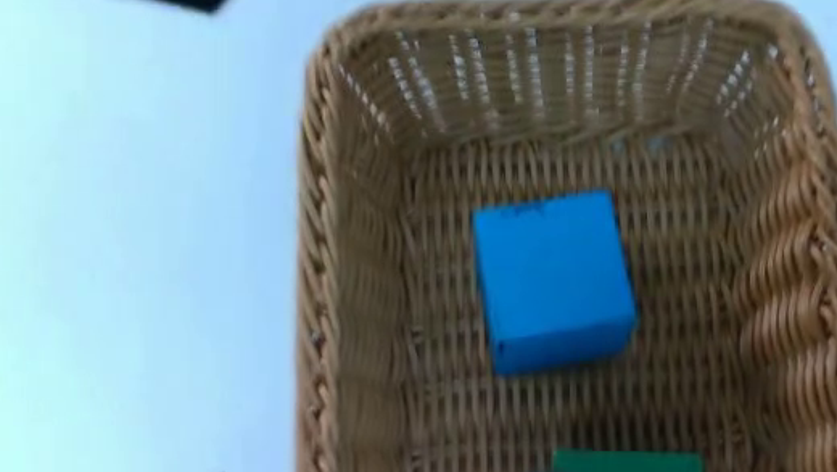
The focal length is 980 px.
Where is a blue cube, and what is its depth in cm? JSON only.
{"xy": [556, 292], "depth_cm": 33.7}
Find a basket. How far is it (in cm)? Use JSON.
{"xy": [684, 103], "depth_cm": 40.4}
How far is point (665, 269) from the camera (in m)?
0.398
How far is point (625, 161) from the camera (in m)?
0.411
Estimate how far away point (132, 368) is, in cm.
39.1
